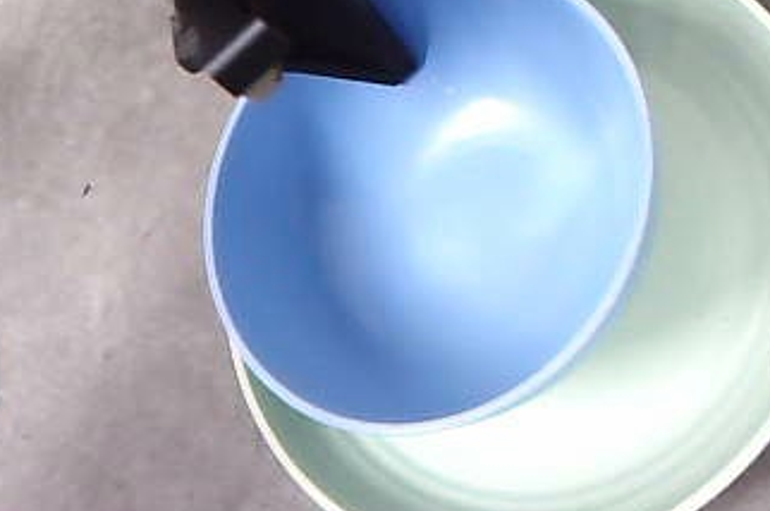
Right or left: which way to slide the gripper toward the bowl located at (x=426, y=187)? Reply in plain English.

I'm going with right.

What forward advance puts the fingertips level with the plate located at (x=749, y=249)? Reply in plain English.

0.174 meters ahead.

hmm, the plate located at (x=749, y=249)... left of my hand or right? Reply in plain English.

My answer: right.

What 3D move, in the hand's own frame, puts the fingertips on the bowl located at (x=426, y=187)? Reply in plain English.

It's 0.014 meters right, 0.086 meters down and 0.222 meters forward.

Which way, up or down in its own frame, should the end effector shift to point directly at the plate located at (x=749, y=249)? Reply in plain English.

You'd move down.

